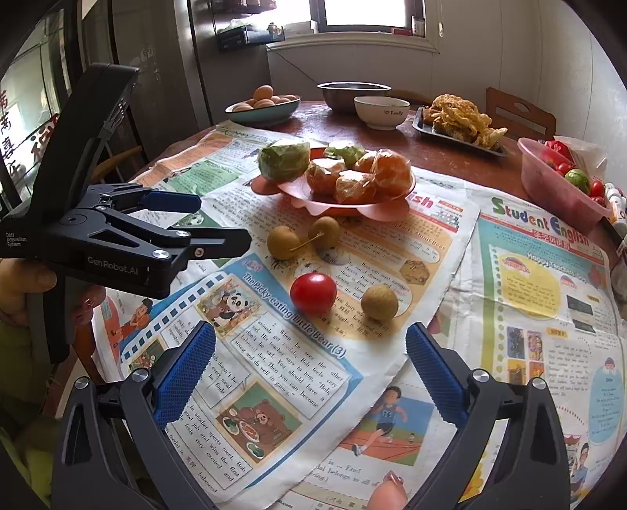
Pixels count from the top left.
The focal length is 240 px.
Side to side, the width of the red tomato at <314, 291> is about three centimetres.
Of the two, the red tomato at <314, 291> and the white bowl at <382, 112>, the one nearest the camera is the red tomato.
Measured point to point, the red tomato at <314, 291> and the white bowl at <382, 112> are thirty-nine centimetres apart.
